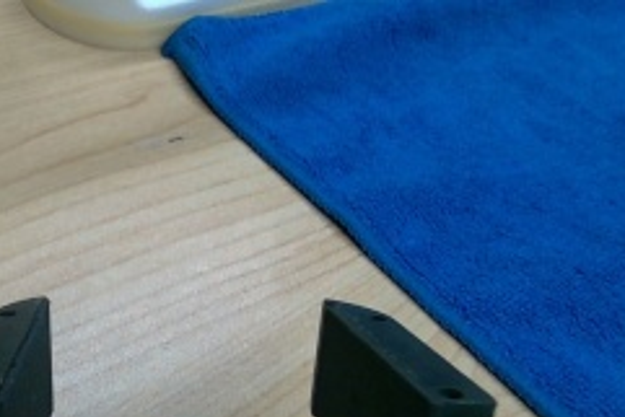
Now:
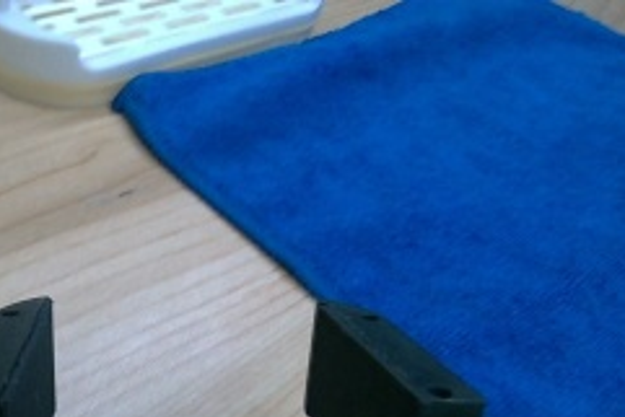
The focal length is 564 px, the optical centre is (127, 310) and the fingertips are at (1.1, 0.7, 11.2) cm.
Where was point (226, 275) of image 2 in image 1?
[279, 228]
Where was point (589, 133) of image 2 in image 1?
out of view
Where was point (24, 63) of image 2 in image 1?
out of view
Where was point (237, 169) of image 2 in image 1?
[291, 122]
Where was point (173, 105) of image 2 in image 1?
[227, 52]
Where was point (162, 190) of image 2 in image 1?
[213, 138]
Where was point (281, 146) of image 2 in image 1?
[337, 101]
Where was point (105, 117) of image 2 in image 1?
[154, 61]
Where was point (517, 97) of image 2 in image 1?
[581, 66]
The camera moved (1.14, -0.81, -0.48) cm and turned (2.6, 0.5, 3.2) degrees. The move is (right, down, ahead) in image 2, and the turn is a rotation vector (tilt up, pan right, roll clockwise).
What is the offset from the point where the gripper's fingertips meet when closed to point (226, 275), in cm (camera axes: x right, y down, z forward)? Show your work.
In image 1: (279, 228)
Lens distortion: small
Without the rotation = (279, 228) rotated by (-2.6, -0.5, -3.2) degrees = (269, 246)
Shift in x = 269 − 226 = 43 px
Pixels from centre = 269 − 127 = 142 px
Depth = (focal length × move right − pixels from centre × move ahead) / shift = (564 × 1.14 − 142 × (-0.48)) / 43 = (642.96 − (-68.16)) / 43 = 711.12 / 43 = 16.5 cm
Right of the camera = (x − centre x) × depth / focal length = (226 − 127) × 16.5 / 564 = 2.9 cm
Down from the camera = (y − centre y) × depth / focal length = (275 − 310) × 16.5 / 564 = -1.0 cm
From the fingertips = (right, down, depth) − fingertips = (2.9, -1.0, 16.5) − (1.1, 0.7, 11.2) = (1.8, -1.7, 5.3) cm
Would the fingertips close on that exact spot? no
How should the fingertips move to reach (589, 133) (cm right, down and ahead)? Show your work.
In image 1: out of view, so can't triangulate
Estimated depth ≈ 23.4 cm
Right of the camera ≈ 19.4 cm
Down from the camera ≈ -7.4 cm
From the fingertips = (right, down, depth) − fingertips = (19.4, -7.4, 23.4) − (1.1, 0.7, 11.2) = (18.3, -8.1, 12.2) cm
Would the fingertips close on that exact spot? no
